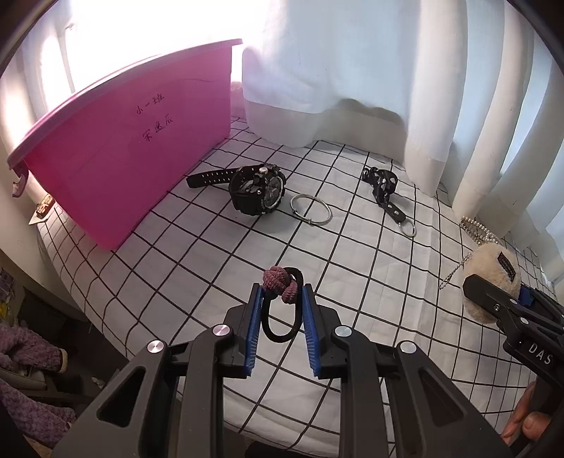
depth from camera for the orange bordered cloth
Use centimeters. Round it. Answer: There isn't an orange bordered cloth in this view.
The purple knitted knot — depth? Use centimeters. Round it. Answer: 12 centimetres
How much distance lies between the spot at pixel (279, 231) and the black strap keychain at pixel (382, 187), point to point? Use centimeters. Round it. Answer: 15 centimetres
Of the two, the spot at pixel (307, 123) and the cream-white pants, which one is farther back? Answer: I can't spot any cream-white pants.
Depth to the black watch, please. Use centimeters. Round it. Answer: 22 centimetres
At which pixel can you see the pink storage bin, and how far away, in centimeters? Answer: (123, 148), 17 centimetres
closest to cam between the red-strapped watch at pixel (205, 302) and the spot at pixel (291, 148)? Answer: No red-strapped watch in view, so I can't say.
